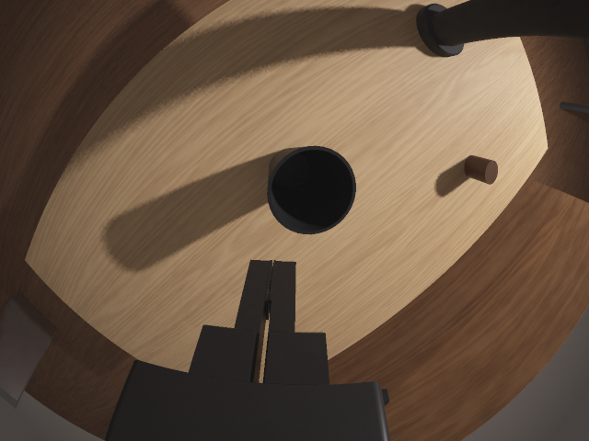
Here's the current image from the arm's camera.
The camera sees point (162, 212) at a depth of 28.7 cm.
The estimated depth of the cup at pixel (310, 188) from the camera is 28.1 cm.
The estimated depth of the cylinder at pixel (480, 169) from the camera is 31.2 cm.
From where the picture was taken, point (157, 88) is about 23.0 cm away.
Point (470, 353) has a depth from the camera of 38.1 cm.
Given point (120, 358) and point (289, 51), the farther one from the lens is point (120, 358).
